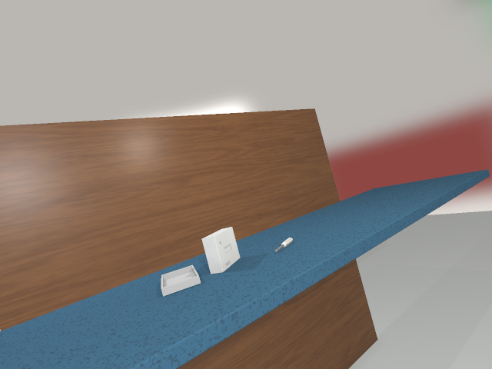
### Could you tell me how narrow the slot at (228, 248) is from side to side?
Approximately 0.014 m

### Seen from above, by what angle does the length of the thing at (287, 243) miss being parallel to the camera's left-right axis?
Approximately 58 degrees

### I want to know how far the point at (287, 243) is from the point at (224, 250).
Approximately 0.170 m

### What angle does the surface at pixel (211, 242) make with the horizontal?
Approximately 89 degrees

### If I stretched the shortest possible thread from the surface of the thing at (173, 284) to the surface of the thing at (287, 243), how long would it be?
Approximately 0.189 m

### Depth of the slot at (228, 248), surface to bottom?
Approximately 0.003 m

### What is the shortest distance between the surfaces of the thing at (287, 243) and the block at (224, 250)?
Approximately 0.103 m

